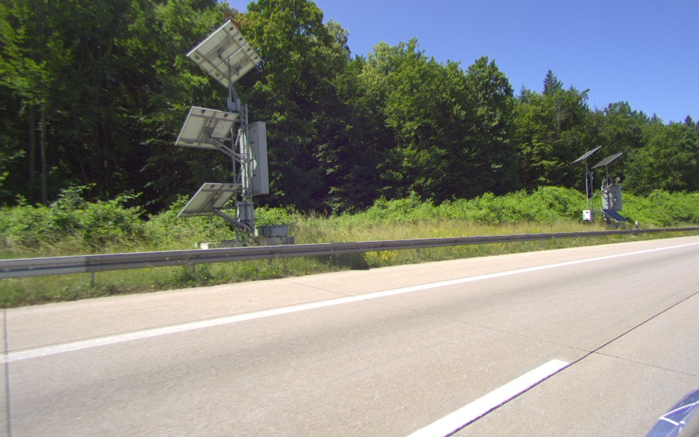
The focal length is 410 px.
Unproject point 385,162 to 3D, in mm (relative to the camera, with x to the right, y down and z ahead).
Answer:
(3487, -5204, 39471)

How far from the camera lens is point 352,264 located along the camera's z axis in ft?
38.8

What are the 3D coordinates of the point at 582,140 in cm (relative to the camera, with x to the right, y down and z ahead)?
(3887, -1249, 6836)

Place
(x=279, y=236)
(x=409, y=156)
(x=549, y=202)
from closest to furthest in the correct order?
(x=279, y=236) → (x=549, y=202) → (x=409, y=156)

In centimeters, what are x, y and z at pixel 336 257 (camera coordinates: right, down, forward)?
(-39, 116, 1245)

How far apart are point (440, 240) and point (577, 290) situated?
660 cm

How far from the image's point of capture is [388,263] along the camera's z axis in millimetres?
12543

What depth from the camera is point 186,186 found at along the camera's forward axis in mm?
29036

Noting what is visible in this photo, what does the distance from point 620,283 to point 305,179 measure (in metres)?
25.0

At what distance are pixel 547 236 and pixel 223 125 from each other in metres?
16.4

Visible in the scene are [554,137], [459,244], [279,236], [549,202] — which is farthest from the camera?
[554,137]

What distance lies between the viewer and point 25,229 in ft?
35.3

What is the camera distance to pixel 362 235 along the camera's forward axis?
15.1 m

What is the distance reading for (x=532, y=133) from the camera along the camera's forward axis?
70563mm

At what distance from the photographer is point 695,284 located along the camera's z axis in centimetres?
927

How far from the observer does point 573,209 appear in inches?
1285

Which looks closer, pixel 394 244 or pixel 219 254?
pixel 219 254

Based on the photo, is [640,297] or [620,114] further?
[620,114]

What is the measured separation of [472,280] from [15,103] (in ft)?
110

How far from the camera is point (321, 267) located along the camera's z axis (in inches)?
436

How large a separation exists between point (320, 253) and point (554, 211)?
23.5 m

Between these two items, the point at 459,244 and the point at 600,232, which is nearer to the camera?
the point at 459,244

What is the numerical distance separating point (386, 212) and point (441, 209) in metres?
3.14
